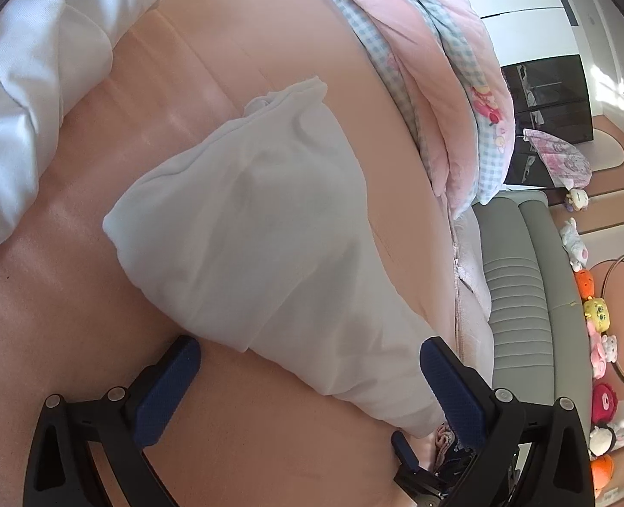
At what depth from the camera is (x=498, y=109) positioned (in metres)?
0.50

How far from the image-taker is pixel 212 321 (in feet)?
0.27

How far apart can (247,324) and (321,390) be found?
0.08m

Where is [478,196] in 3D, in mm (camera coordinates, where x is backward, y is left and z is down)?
(-724, -540, -188)

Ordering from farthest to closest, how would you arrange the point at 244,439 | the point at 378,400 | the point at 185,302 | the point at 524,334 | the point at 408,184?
the point at 524,334 → the point at 408,184 → the point at 378,400 → the point at 244,439 → the point at 185,302

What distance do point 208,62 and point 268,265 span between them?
14.8 centimetres

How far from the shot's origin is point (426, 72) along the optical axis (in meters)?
0.46

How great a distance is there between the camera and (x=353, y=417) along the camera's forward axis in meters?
0.18

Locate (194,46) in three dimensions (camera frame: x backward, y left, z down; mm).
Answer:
(-123, 78, -138)

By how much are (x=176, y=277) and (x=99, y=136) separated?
0.07 metres

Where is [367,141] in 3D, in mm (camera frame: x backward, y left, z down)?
(-328, -75, -150)

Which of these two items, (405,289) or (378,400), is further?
(405,289)

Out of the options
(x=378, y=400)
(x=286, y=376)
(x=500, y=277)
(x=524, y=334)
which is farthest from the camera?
(x=500, y=277)

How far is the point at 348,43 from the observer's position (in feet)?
1.39

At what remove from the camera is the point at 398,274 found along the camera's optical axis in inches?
12.12

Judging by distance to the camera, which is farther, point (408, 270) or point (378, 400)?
point (408, 270)

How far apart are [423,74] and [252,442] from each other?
2.253 feet

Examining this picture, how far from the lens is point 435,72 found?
1.479ft

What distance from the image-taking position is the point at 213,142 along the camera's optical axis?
0.246 feet

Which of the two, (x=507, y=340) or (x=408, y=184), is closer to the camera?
(x=408, y=184)

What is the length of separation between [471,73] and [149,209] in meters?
0.74

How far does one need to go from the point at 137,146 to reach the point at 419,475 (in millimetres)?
366

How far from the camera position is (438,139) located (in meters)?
0.59
